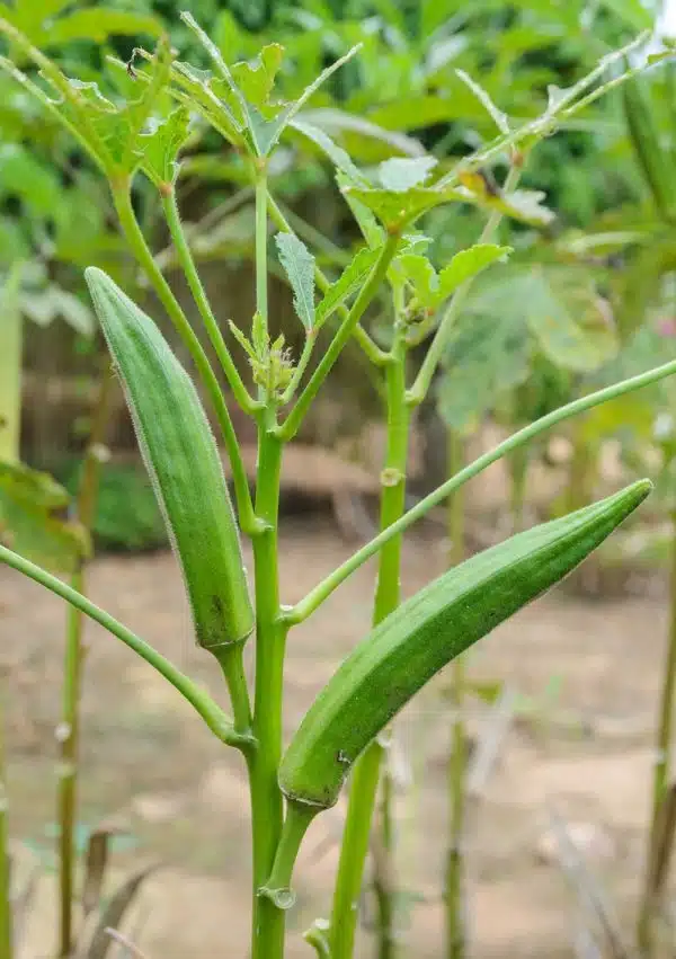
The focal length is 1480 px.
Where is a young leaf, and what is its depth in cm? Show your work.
Pixel: (299, 275)
Endpoints: (288, 233), (311, 331)
Apparent span = sqrt((311 - 288)^2 + (331 - 233)^2) = 101 px
Physical span: about 3.4 cm
Depth = focal length * physical span / apparent span = 1480 * 3.4 / 101 = 49.8 cm
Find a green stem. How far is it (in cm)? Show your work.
Pixel: (193, 347)
Endpoints: (118, 185), (254, 530)
Apparent span = sqrt((254 - 118)^2 + (530 - 185)^2) = 371 px
Physical span: about 11.9 cm
Depth = focal length * physical span / apparent span = 1480 * 11.9 / 371 = 47.5 cm
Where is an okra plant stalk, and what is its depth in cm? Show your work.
Pixel: (76, 668)
Endpoints: (62, 952), (107, 366)
Apparent span = sqrt((107 - 62)^2 + (952 - 366)^2) = 588 px
Physical span: about 38.4 cm
Depth = focal length * physical span / apparent span = 1480 * 38.4 / 588 = 96.7 cm
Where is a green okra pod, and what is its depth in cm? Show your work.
Pixel: (179, 467)
Endpoints: (101, 271), (237, 642)
Apparent span = sqrt((237 - 101)^2 + (642 - 271)^2) = 395 px
Physical span: about 13.6 cm
Depth = focal length * physical span / apparent span = 1480 * 13.6 / 395 = 51.0 cm
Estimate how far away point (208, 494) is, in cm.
50.2
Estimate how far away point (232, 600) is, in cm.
49.6
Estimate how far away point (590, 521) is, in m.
0.506
